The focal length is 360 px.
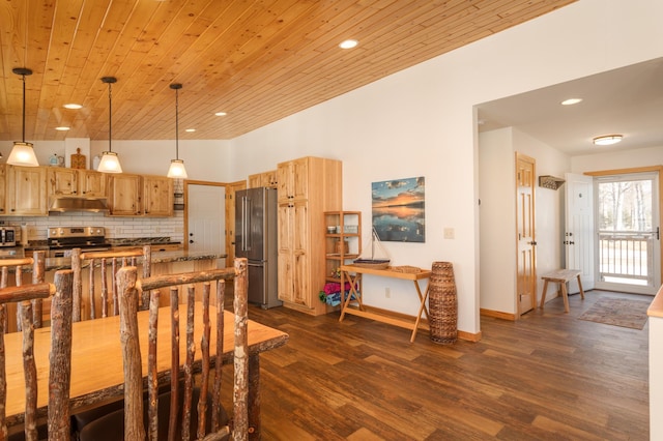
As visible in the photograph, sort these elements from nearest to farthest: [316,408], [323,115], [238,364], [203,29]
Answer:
[238,364] → [316,408] → [203,29] → [323,115]

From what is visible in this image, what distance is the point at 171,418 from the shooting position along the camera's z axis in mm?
1059

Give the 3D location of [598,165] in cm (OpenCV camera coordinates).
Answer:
(484, -101, 646)

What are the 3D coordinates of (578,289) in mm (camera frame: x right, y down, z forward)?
(4194, 1169, 6043)

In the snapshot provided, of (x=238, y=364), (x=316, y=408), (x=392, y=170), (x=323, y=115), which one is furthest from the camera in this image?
(x=323, y=115)

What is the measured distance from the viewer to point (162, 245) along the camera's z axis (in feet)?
21.1

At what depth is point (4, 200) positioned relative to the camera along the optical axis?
5246 millimetres

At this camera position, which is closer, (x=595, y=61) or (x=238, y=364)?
(x=238, y=364)

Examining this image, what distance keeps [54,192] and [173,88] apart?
3067 mm

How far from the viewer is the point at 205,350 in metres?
1.11

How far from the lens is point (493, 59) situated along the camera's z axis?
347cm

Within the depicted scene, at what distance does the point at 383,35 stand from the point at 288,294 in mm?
3432

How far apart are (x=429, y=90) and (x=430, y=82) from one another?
0.09 meters

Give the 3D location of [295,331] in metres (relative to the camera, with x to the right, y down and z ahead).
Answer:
(-0.40, 1.26, 4.02)

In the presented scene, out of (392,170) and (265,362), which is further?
(392,170)

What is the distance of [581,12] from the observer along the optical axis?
2945mm

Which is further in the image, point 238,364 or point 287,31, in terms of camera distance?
point 287,31

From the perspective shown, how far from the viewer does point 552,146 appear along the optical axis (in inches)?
227

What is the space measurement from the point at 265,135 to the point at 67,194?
3.30 m

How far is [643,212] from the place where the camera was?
610 cm

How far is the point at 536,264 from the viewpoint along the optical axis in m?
5.15

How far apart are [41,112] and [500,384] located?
6013 mm

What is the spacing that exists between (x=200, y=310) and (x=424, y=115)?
125 inches
